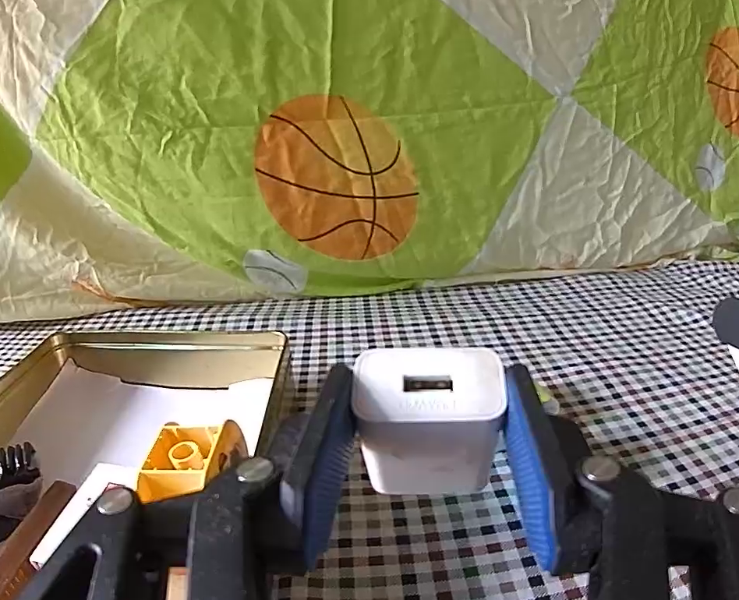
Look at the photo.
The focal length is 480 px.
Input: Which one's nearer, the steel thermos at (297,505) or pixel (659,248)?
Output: steel thermos not visible
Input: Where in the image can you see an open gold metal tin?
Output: (192,344)
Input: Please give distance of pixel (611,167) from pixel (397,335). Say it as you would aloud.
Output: three hundred eight millimetres
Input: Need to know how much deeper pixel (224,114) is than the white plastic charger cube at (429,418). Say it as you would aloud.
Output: two hundred eighty-three millimetres
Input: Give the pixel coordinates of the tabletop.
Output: (596,365)
